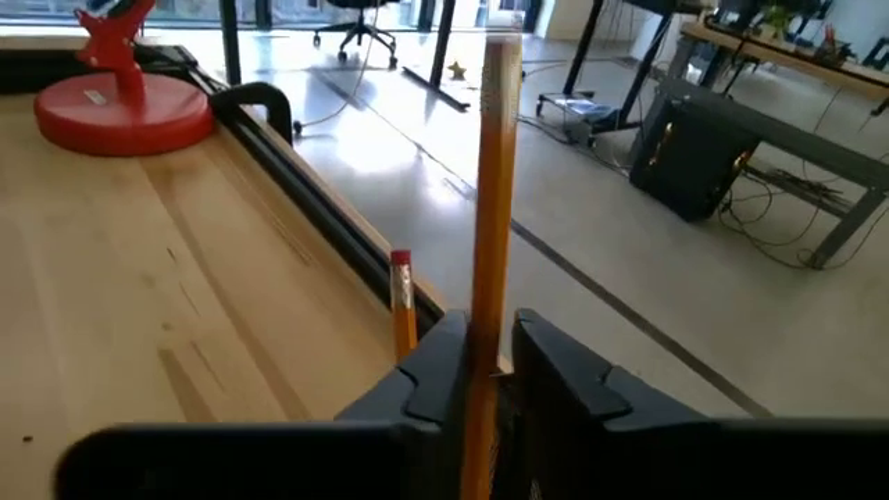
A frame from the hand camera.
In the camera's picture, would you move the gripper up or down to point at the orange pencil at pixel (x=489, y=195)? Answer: up
